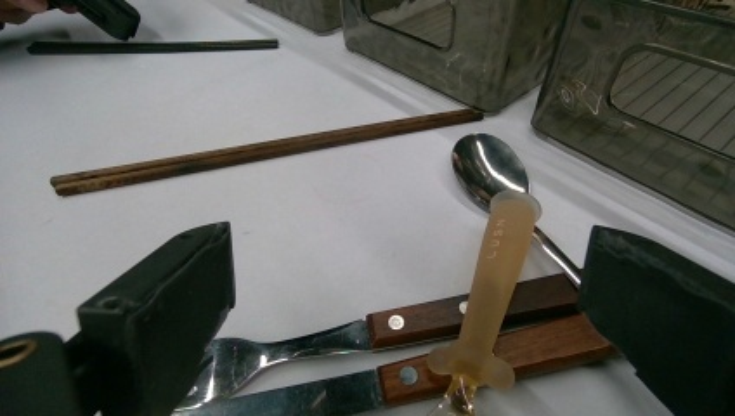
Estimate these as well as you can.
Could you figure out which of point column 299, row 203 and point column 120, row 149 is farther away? Point column 120, row 149.
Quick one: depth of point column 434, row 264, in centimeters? 15.8 centimetres.
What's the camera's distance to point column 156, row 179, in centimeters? 21.2 centimetres.
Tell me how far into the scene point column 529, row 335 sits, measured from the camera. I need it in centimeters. 12.8 centimetres.
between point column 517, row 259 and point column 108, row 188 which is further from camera Point column 108, row 188.
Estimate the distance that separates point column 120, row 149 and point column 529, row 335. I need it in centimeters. 25.0 centimetres.
